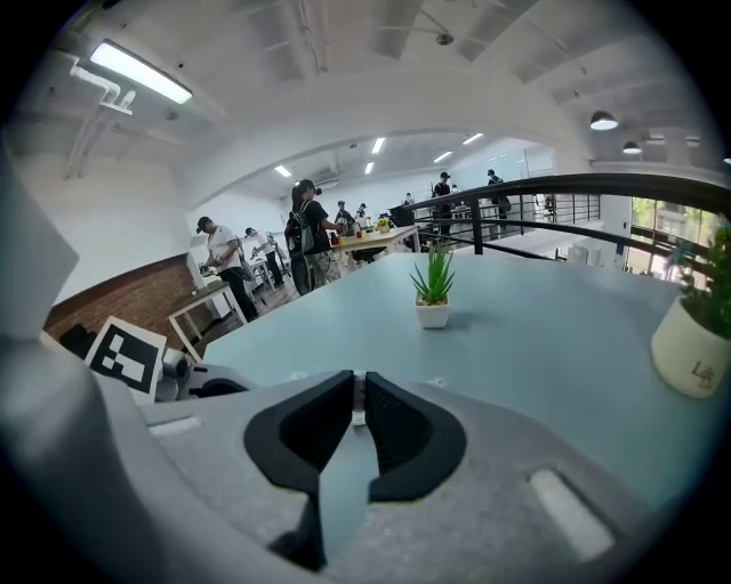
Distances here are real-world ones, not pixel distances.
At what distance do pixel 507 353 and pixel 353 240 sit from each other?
187.4cm

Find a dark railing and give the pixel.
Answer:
(548, 187)

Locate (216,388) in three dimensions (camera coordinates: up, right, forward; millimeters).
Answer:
(-108, -154, 136)

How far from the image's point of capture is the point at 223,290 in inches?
66.05

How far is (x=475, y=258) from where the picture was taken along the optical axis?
0.475 m

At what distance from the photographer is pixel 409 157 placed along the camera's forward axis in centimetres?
457.7

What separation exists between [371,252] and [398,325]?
2512 millimetres

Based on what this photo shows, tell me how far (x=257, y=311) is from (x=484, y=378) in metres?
3.296

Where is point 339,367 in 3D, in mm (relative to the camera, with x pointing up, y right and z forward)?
(-116, -31, 233)

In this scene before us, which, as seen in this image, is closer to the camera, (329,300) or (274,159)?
(329,300)

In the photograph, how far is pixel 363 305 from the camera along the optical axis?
39.5 cm

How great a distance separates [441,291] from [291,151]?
283.4 cm

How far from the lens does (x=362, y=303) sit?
40.4 centimetres

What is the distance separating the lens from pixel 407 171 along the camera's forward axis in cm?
472.9

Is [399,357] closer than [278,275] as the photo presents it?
Yes

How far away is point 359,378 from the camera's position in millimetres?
103

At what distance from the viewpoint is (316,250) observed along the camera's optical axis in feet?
5.266

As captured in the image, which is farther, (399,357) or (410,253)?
(410,253)

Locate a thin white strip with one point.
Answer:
(358,413)
